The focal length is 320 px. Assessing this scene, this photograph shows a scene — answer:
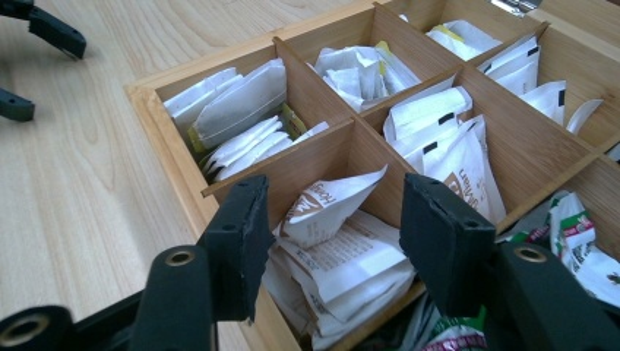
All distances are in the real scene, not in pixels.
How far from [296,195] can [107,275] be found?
0.387 ft

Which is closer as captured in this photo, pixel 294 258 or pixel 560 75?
pixel 294 258

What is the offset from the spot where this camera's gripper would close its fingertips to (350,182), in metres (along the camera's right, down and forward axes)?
(0.009, -0.006, 0.027)

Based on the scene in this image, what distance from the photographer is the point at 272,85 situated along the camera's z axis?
170 millimetres

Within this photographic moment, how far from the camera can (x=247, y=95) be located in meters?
0.164

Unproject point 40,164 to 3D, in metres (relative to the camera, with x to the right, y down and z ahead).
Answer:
(-0.187, -0.008, 0.219)

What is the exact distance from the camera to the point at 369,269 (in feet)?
0.396

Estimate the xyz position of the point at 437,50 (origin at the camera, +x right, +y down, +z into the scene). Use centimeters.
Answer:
(7.0, -6.8, 17.0)

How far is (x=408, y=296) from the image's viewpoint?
0.327 ft

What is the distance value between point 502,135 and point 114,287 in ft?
0.718

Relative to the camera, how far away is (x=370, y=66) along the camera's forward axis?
0.175 m

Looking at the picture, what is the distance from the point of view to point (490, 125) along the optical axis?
0.160 metres

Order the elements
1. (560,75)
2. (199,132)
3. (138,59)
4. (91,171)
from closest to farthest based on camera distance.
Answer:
(199,132)
(560,75)
(91,171)
(138,59)

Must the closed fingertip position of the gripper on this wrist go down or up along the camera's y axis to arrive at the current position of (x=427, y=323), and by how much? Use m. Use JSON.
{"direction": "down", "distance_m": 0.037}

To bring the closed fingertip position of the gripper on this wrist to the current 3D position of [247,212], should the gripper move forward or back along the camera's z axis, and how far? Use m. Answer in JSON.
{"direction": "back", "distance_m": 0.036}

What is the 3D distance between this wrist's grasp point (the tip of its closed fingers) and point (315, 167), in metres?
0.037

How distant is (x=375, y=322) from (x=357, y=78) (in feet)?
0.416

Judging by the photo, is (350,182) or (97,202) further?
(97,202)

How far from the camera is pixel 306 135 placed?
0.157m

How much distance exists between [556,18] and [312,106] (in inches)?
6.04

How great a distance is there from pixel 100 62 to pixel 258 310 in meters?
0.291

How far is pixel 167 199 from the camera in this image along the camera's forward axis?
203 mm

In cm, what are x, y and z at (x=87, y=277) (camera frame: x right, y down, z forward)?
(-12.3, 5.6, 17.5)

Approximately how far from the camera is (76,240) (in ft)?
0.616

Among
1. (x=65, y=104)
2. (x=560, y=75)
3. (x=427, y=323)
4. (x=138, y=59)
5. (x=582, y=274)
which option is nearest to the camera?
(x=427, y=323)

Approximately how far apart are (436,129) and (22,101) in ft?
0.892

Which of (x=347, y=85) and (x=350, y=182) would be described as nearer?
(x=350, y=182)
